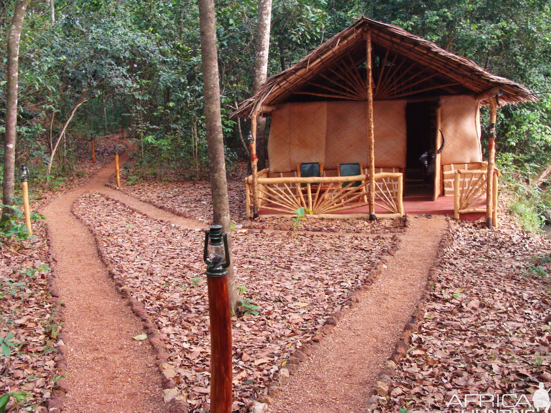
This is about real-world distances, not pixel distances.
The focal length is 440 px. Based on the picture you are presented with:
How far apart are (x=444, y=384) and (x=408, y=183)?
424 inches

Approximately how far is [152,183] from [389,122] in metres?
7.94

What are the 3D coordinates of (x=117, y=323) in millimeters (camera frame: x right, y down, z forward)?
(-1679, 1243, 4622)

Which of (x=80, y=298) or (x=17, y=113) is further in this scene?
(x=17, y=113)

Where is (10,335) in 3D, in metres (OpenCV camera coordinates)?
(-2.18, 1.07, 3.58)

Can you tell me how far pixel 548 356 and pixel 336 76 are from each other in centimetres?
952

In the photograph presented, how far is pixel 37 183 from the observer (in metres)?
14.0

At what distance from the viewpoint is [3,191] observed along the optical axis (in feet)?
24.2

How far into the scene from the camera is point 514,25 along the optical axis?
43.5 ft

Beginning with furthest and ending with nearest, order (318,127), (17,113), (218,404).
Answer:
(17,113) > (318,127) > (218,404)

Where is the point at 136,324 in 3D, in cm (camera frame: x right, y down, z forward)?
(-145, 124, 457)

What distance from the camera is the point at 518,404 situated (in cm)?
302

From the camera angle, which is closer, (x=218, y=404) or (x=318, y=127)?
(x=218, y=404)

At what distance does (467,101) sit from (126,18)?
1199 cm

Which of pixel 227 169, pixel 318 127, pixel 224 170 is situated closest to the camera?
pixel 224 170

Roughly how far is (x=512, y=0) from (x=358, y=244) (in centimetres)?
1066

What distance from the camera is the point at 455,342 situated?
4.03m

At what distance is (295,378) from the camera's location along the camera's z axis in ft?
11.7

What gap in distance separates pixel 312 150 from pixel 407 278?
20.3 feet

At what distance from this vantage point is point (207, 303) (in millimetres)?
5059

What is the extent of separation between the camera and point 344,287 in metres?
5.51

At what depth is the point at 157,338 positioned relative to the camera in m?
4.19

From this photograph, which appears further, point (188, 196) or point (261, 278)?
point (188, 196)
